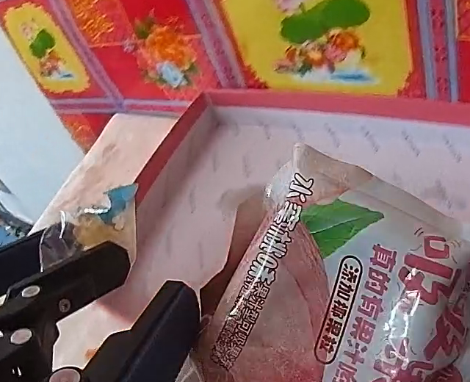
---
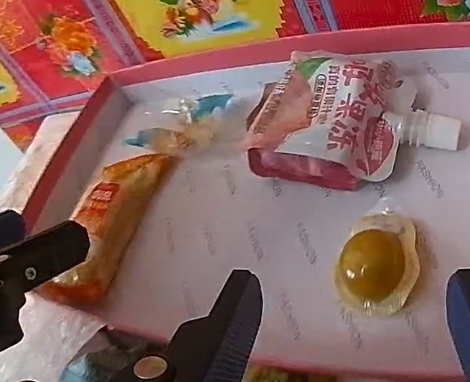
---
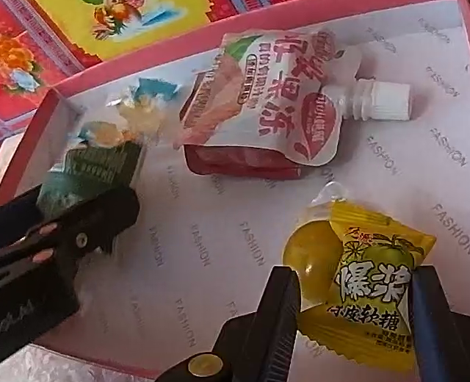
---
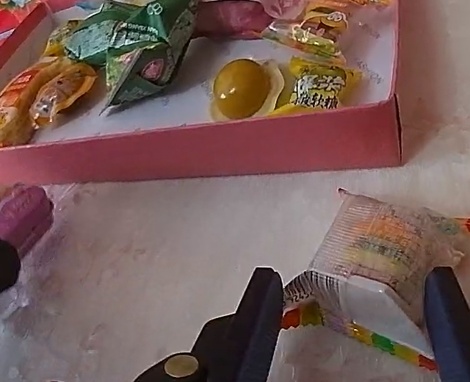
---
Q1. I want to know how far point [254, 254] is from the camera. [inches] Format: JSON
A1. {"value_in": 6.1}

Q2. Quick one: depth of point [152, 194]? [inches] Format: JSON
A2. {"value_in": 7.5}

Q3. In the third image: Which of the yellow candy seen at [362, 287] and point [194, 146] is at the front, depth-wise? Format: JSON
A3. {"value": "yellow candy seen at [362, 287]"}

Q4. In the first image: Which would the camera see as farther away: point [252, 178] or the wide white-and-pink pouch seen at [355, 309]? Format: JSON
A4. {"value": "point [252, 178]"}

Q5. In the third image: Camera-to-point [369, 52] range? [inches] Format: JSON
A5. {"value_in": 8.1}

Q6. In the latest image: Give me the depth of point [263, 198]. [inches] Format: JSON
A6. {"value_in": 6.7}

